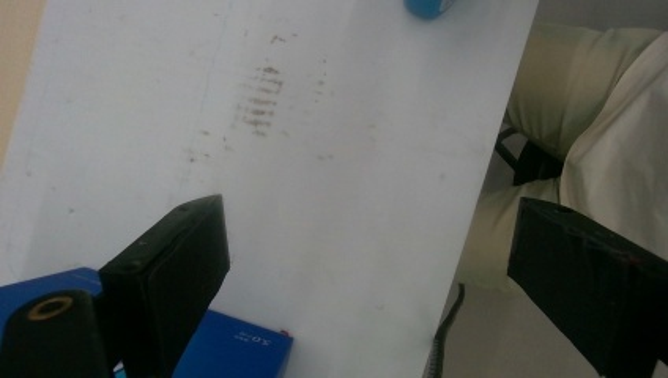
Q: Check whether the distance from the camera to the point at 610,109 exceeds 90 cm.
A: no
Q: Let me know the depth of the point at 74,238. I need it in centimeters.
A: around 37.4 cm
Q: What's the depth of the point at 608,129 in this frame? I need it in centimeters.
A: around 39.7 cm
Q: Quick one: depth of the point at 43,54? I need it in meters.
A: around 0.374 m
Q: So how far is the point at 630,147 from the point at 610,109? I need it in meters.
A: around 0.065 m
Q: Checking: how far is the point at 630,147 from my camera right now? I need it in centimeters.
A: around 37.8 cm
